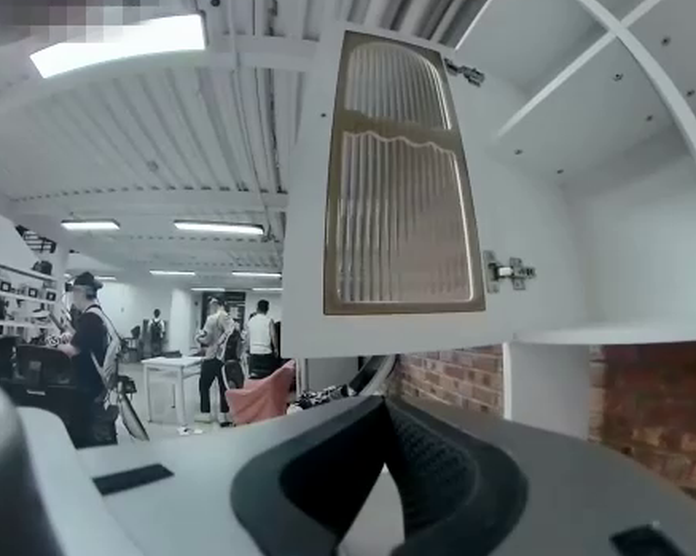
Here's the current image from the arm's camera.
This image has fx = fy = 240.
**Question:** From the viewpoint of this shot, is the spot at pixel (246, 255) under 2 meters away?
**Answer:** no

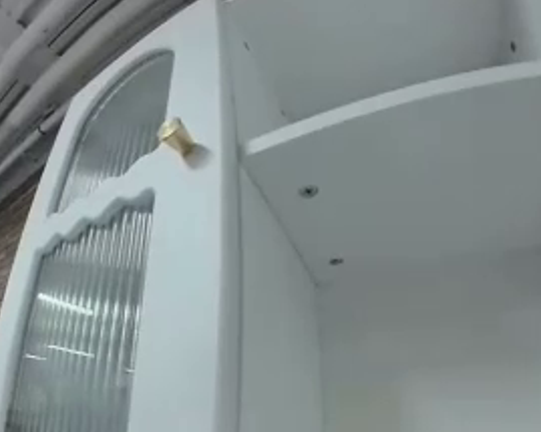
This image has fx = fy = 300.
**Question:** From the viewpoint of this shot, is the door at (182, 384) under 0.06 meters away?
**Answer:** no

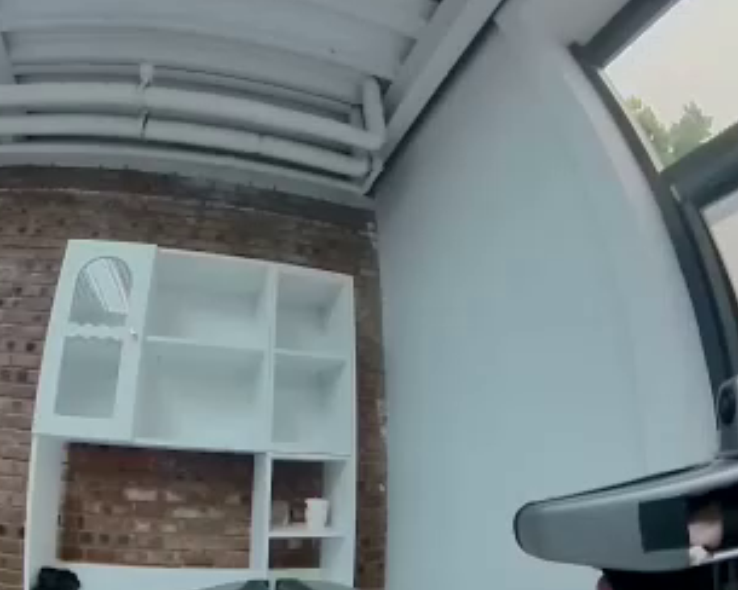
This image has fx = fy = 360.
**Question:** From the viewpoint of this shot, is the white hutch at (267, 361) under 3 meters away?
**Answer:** yes

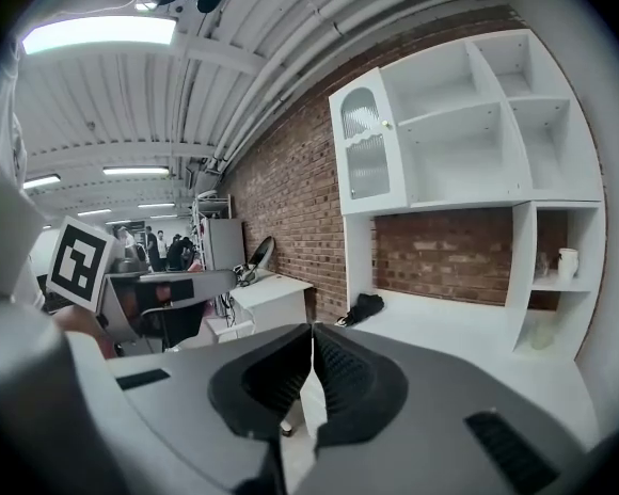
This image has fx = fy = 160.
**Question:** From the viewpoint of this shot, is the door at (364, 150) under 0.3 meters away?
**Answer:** no

